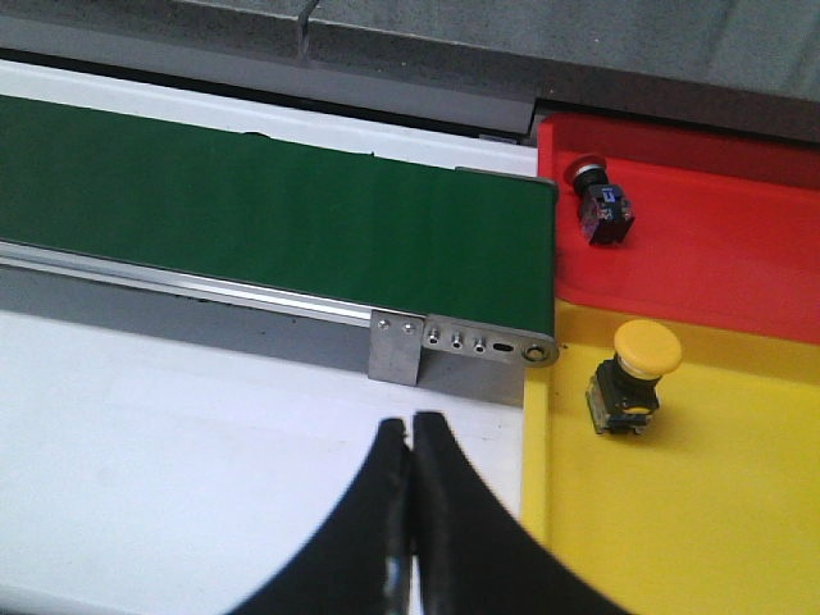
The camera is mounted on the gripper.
### is a 6.6 centimetres opening between the fingers wide enough for the yellow-capped btn located at (x=622, y=400)? True or false?
true

### Destination is the yellow button located at (x=650, y=352). Moving the red tray located at (x=719, y=250) there: closer to the camera or farther from the camera?
closer

### What 3D move in camera directions (left/right, up/down, forward/back) takes the yellow tray located at (x=689, y=515) to the position of the red tray located at (x=719, y=250)? Measure in centimeters.
right by 9.7 centimetres / up by 16.5 centimetres / forward by 16.2 centimetres

### Ignoring left and right, is the red tray located at (x=719, y=250) up or down from the yellow-capped btn located at (x=622, y=400) in the picture?
up

